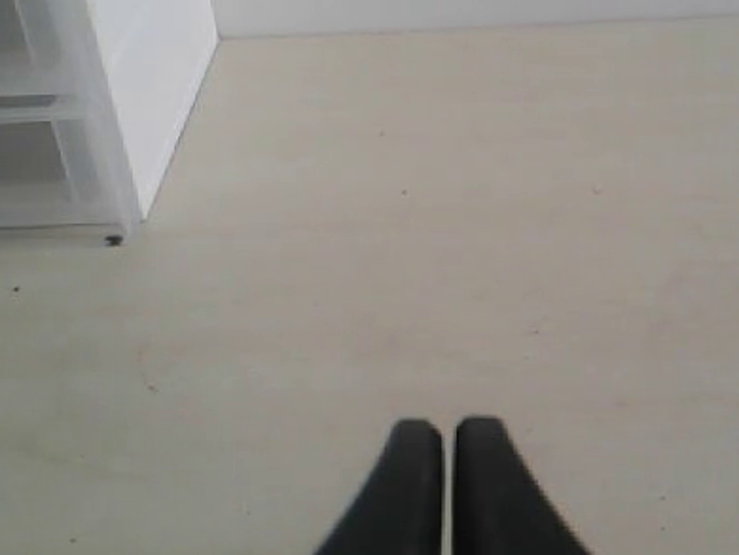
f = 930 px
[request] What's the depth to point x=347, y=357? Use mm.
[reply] 399 millimetres.
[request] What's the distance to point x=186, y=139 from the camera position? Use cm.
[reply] 56 centimetres.
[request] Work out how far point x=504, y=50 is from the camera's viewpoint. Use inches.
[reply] 25 inches.
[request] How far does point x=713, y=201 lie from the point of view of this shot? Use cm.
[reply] 47 centimetres.
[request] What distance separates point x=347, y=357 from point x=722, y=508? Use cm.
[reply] 16 centimetres.
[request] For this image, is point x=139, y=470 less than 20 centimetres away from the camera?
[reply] No.
